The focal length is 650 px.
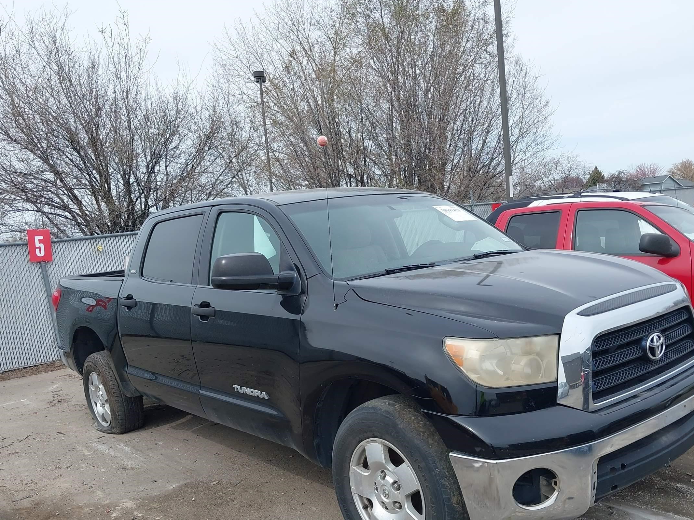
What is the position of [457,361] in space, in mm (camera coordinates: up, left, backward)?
(-428, -467, -2752)

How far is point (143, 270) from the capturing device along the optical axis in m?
5.06

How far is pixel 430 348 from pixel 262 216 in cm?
163

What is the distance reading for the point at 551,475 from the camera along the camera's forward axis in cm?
266

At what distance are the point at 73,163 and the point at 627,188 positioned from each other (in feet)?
74.1

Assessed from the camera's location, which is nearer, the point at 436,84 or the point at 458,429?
the point at 458,429

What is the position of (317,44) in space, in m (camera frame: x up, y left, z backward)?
(6.03, 0.83, -18.41)

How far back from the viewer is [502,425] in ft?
8.65

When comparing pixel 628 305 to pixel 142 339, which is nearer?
pixel 628 305

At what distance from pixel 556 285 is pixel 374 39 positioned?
15.9 meters

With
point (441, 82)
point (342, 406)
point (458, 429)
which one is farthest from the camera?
point (441, 82)

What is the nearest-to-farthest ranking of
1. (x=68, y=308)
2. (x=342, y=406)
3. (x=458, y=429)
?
(x=458, y=429) < (x=342, y=406) < (x=68, y=308)

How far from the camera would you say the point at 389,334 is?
2986 millimetres

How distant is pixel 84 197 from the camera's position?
15.1m

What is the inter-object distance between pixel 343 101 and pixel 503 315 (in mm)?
15737

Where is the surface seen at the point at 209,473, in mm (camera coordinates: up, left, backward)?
(-1529, 984, -4646)

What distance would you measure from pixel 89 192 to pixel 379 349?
13617 mm

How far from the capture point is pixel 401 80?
1786cm

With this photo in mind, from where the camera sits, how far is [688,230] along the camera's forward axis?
5994 mm

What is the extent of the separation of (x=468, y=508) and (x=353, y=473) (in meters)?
0.65

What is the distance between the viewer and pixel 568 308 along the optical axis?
2854 millimetres

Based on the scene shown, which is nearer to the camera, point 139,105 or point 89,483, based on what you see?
point 89,483

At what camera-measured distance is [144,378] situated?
497 centimetres
